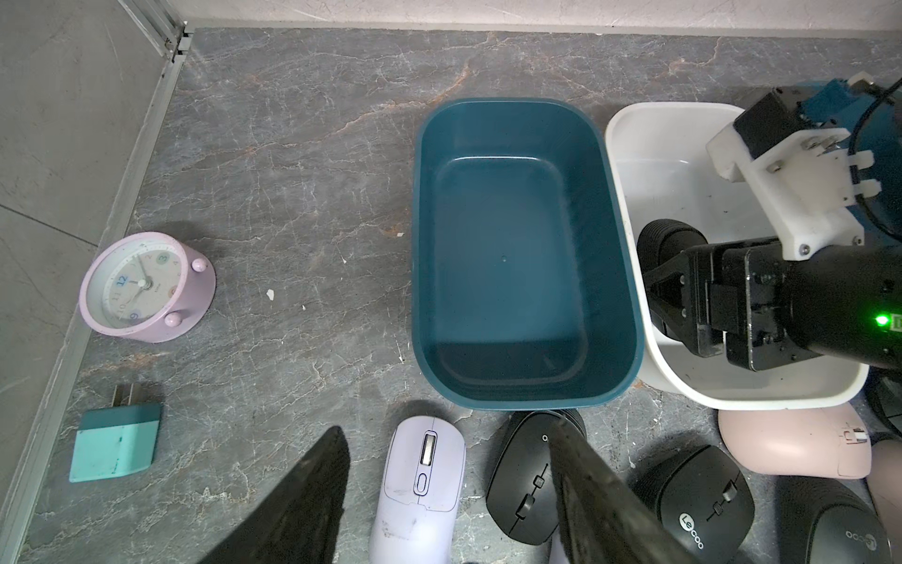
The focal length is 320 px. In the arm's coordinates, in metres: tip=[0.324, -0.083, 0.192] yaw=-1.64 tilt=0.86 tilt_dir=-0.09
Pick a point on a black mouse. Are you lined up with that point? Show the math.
Black mouse: at (521, 500)
Spot straight below the gripper: (445, 424)
Error right in the picture ≈ 0.055 m
Error up in the picture ≈ -0.047 m
Picture right, in the arm's axes = (cos(yaw), sin(yaw)) = (cos(-1.64), sin(-1.64)) = (-0.069, -0.998)
Picture up, in the arm's axes = (-sin(yaw), cos(yaw)) = (0.998, -0.069)
Move = error right · picture right + error up · picture up = 0.055 · (-0.069, -0.998) + (-0.047) · (0.998, -0.069) = (-0.051, -0.052) m
New position = tip + move = (0.324, -0.083) + (-0.051, -0.052) = (0.273, -0.135) m
Length of the move = √((-0.051)² + (-0.052)²) = 0.073 m
Lined up (within 0.02 m)? 0.073 ≥ 0.02, so no
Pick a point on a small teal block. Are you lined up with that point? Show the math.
Small teal block: at (117, 431)
Spot straight below the gripper: (445, 424)
Error right in the picture ≈ -0.239 m
Error up in the picture ≈ -0.005 m
Picture right, in the arm's axes = (cos(yaw), sin(yaw)) = (cos(-1.64), sin(-1.64)) = (-0.069, -0.998)
Picture up, in the arm's axes = (-sin(yaw), cos(yaw)) = (0.998, -0.069)
Move = error right · picture right + error up · picture up = -0.239 · (-0.069, -0.998) + (-0.005) · (0.998, -0.069) = (0.012, 0.239) m
New position = tip + move = (0.324, -0.083) + (0.012, 0.239) = (0.336, 0.156) m
Length of the move = √(0.012² + 0.239²) = 0.239 m
Lined up (within 0.02 m)? 0.239 ≥ 0.02, so no
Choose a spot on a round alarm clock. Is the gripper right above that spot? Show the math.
Round alarm clock: at (148, 285)
Spot straight below the gripper: (445, 424)
Error right in the picture ≈ -0.251 m
Error up in the picture ≈ 0.101 m
Picture right, in the arm's axes = (cos(yaw), sin(yaw)) = (cos(-1.64), sin(-1.64)) = (-0.069, -0.998)
Picture up, in the arm's axes = (-sin(yaw), cos(yaw)) = (0.998, -0.069)
Move = error right · picture right + error up · picture up = -0.251 · (-0.069, -0.998) + 0.101 · (0.998, -0.069) = (0.118, 0.244) m
New position = tip + move = (0.324, -0.083) + (0.118, 0.244) = (0.442, 0.161) m
Length of the move = √(0.118² + 0.244²) = 0.271 m
Lined up (within 0.02 m)? 0.271 ≥ 0.02, so no
